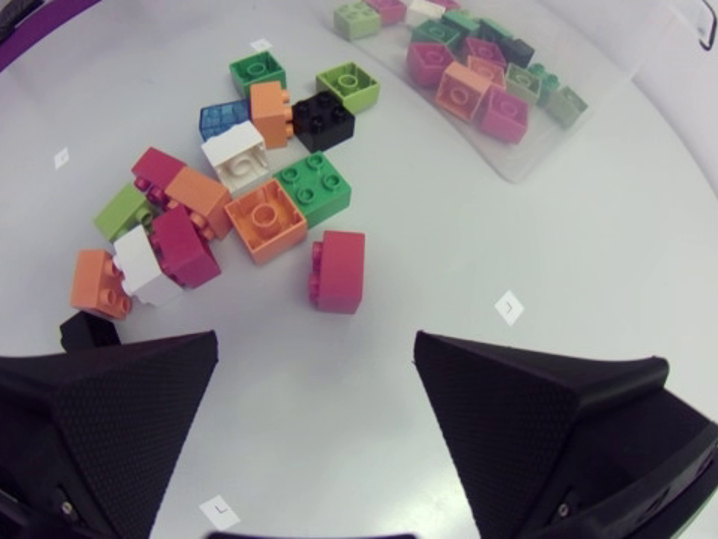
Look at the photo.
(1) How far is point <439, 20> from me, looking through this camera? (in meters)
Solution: 0.181 meters
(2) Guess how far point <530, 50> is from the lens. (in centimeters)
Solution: 15.1 centimeters
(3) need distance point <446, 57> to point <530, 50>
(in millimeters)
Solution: 69 millimeters
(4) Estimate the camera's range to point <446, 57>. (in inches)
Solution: 8.0 inches
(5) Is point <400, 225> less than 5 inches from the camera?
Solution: no
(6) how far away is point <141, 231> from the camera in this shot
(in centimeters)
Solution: 14.5 centimeters
